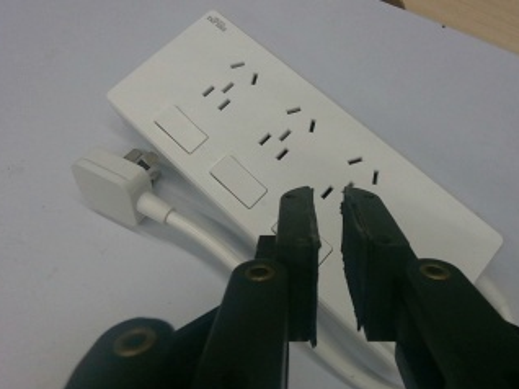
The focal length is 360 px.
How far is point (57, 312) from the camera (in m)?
0.185
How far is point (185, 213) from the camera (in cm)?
20.3
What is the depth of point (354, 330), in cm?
16.2
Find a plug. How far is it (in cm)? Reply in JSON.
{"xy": [115, 178], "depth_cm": 17.0}
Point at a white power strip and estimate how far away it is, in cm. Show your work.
Location: (252, 134)
Edges: (248, 241), (348, 116)
Span in pixels = sqrt((348 - 248)^2 + (241 - 116)^2) = 160 px
Real span: about 8.6 cm
Distance = focal length * real span / span in pixels = 360 * 8.6 / 160 = 19.4 cm
